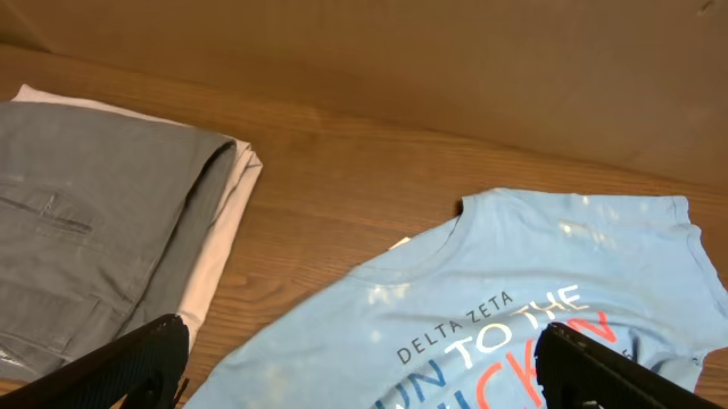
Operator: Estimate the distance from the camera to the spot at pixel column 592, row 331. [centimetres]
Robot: Roughly 41.9 cm.
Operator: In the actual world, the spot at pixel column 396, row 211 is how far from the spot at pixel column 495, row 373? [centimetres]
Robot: It comes to 20.9 cm.
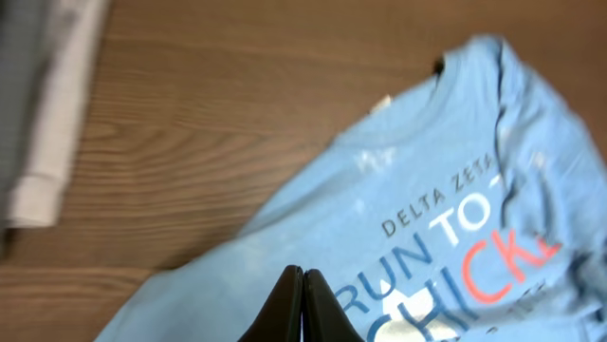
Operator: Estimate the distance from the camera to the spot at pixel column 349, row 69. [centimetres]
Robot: Roughly 33.3 cm.
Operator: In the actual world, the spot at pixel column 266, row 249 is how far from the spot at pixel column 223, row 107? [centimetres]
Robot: It comes to 13.9 cm.
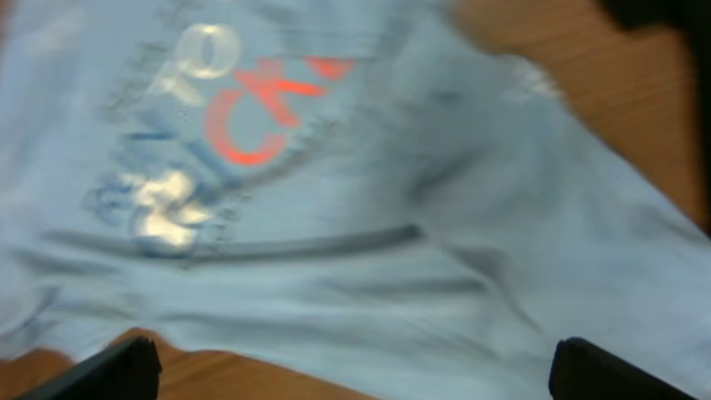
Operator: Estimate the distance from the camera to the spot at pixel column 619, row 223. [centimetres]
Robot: Roughly 30.9 cm.
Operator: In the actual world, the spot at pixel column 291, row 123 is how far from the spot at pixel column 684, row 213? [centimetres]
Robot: It comes to 29.5 cm.
